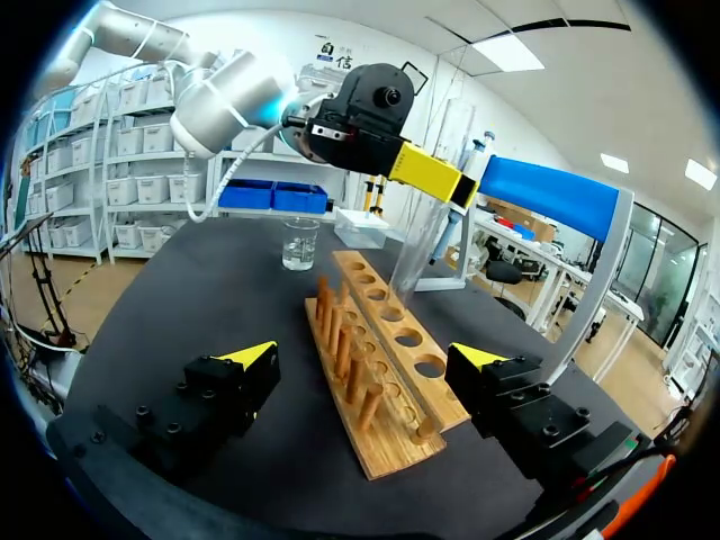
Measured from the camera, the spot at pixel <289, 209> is 168 cm away.
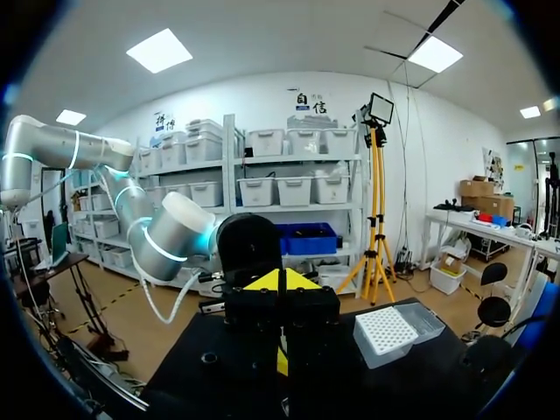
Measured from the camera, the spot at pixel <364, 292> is 154 cm away.
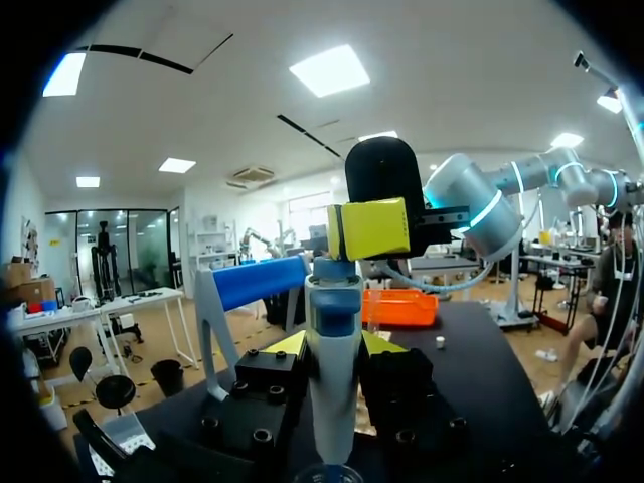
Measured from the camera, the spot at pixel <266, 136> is 264 cm away.
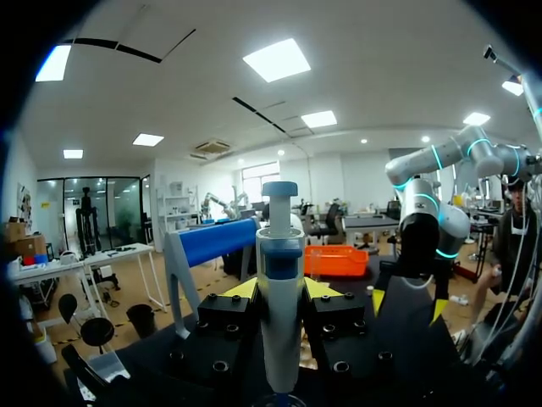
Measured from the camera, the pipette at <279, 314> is 8 cm away.
